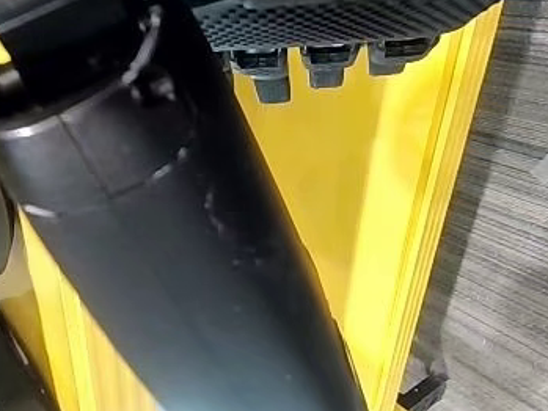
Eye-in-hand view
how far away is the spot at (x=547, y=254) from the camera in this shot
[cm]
66.0 cm
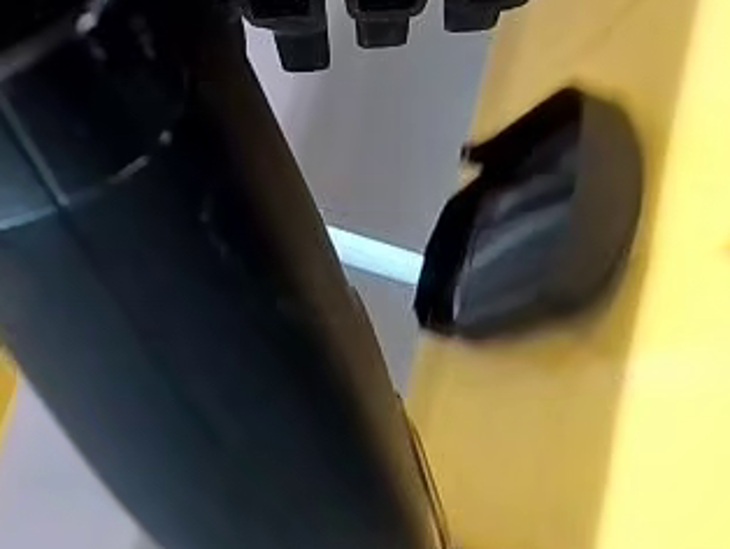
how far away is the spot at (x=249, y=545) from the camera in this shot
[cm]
7.8 cm
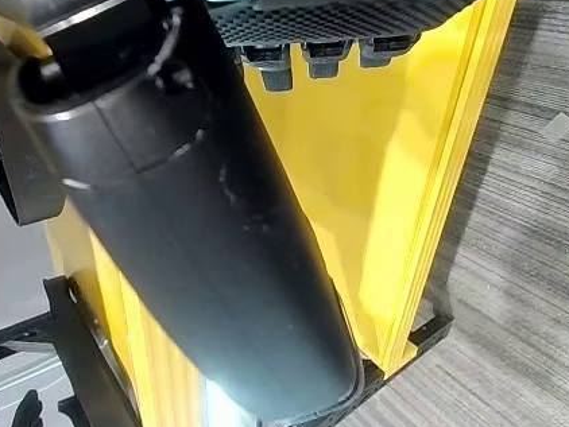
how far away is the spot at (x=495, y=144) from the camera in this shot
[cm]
65.7 cm
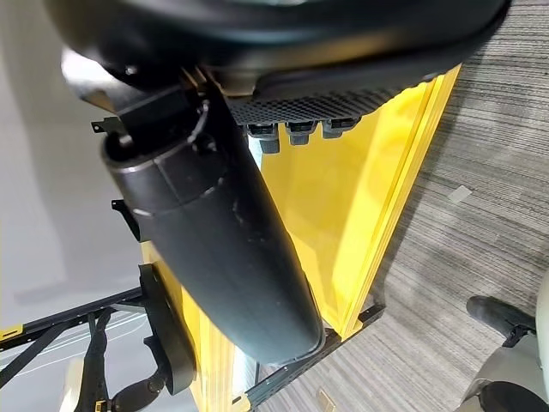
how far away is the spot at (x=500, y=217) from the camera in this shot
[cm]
55.8 cm
